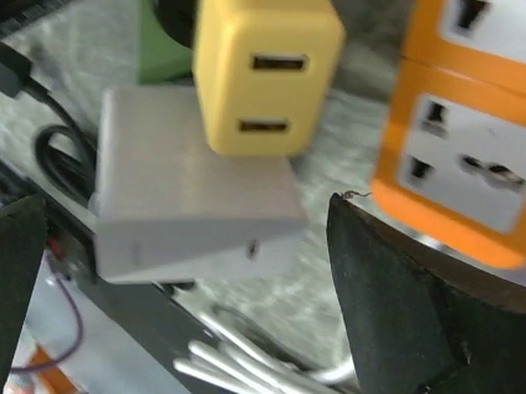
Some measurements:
Operator: In terms of the image's left and right, which way does the yellow USB charger go to reach the white plug block near <187, 213>?
Options: right | left
Robot: left
Operator: Quick check: is the white plug block near <187, 213> more than 3 centimeters wide?
Options: Yes | No
Robot: Yes
Operator: To reach the yellow USB charger in this image, which way should the white plug block near <187, 213> go vertically?
Options: up | down
Robot: up
